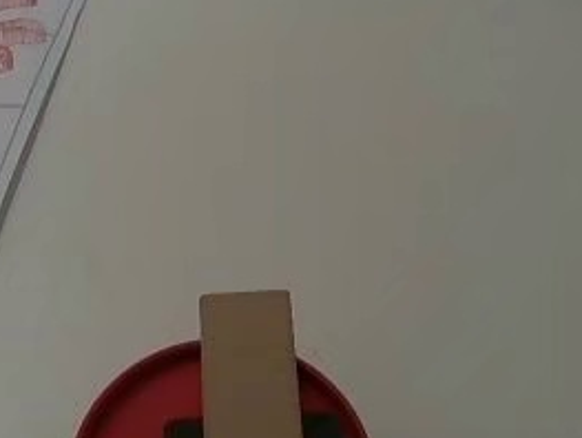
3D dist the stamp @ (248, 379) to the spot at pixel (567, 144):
13.7 cm
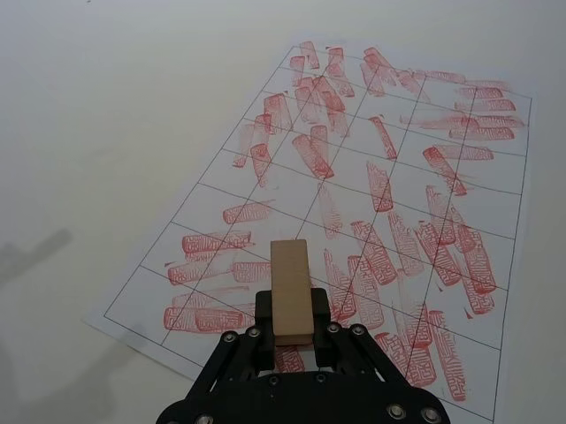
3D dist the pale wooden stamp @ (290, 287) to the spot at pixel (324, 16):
27.7 cm
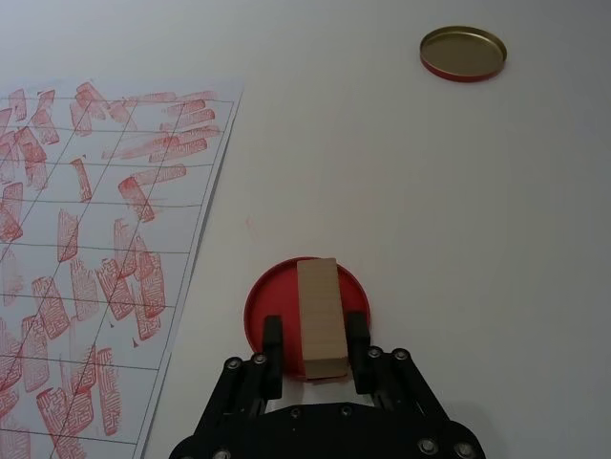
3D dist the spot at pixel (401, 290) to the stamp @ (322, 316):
6.3 cm
